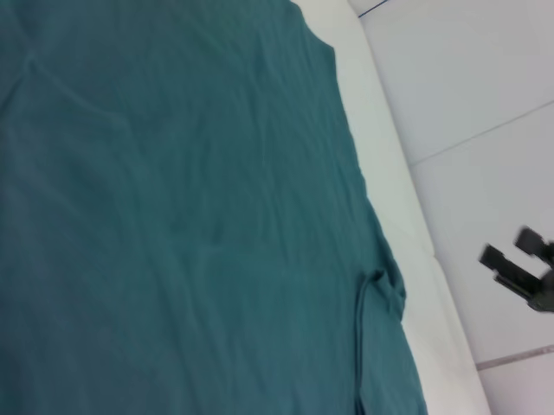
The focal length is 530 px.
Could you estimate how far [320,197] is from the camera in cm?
52.7

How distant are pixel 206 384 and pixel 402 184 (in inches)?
26.56

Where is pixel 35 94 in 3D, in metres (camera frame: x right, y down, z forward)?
(-0.112, -0.055, 0.253)

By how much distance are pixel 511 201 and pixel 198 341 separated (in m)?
0.725

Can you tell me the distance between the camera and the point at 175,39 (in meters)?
0.402

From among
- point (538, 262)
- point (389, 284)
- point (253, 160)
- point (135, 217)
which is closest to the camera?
point (135, 217)

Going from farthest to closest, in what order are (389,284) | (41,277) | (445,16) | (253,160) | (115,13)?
(445,16), (389,284), (253,160), (115,13), (41,277)

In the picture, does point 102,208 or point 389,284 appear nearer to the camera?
point 102,208

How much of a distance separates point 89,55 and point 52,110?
0.061 meters

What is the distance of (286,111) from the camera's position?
1.771ft

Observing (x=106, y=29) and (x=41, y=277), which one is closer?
(x=41, y=277)

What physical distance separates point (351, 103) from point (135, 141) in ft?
1.803

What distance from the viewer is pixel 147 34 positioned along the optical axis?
370 millimetres

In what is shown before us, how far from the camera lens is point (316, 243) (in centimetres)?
47.3

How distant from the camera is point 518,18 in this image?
3.091 ft

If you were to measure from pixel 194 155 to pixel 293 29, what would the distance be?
367mm

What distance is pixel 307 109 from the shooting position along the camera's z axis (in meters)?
0.600

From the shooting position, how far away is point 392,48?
3.559 feet

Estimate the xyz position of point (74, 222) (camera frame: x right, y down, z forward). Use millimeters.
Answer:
(-89, 6, 241)

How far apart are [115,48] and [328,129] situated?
0.348 m

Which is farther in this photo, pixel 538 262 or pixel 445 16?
pixel 445 16

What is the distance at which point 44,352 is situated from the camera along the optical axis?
20.4 cm

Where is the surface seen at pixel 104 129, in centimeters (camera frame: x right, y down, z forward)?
(-9.0, -4.4, 28.6)
